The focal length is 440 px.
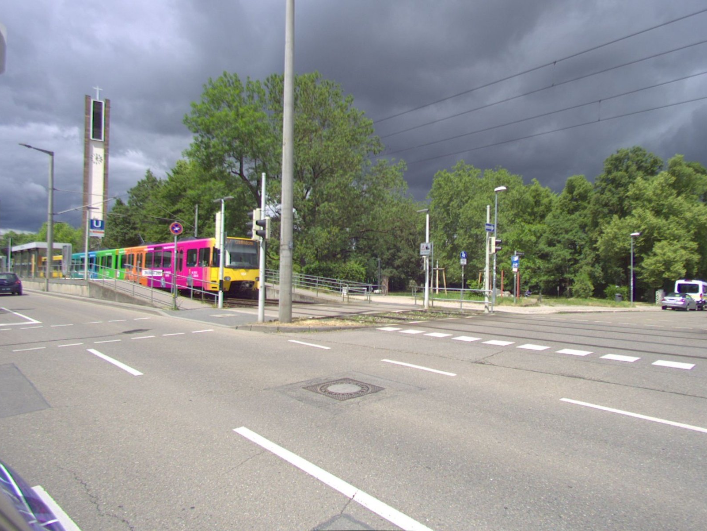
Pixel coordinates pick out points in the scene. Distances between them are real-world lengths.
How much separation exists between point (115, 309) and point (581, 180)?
213 feet

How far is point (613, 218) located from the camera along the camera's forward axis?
156 feet

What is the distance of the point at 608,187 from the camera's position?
54.4 metres

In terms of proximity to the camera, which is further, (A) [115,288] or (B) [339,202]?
(B) [339,202]

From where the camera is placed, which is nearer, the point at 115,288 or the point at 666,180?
the point at 115,288

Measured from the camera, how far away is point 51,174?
31233 millimetres

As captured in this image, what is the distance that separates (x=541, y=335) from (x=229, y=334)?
24.4ft

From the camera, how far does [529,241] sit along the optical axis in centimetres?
3445

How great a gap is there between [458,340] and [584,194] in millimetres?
62270

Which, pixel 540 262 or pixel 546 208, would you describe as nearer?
pixel 540 262

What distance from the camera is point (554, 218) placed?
5909cm

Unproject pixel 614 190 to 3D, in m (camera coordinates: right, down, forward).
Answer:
(31.17, -8.71, 51.98)

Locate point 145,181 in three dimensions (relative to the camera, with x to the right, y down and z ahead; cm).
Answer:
(-2568, -1008, 5512)

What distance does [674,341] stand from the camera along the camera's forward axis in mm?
9425

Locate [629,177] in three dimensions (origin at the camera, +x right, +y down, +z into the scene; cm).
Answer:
(3241, -1000, 5113)

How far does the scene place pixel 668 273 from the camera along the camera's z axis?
4143cm

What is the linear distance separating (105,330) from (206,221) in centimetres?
3483

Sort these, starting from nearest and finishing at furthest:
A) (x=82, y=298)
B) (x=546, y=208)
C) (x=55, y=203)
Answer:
1. (x=82, y=298)
2. (x=55, y=203)
3. (x=546, y=208)

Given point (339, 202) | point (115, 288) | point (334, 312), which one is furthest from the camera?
point (339, 202)

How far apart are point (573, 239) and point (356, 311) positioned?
48.7 metres

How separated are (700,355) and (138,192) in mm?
55403

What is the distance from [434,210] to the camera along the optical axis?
7189cm

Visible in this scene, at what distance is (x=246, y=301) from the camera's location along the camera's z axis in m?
23.7
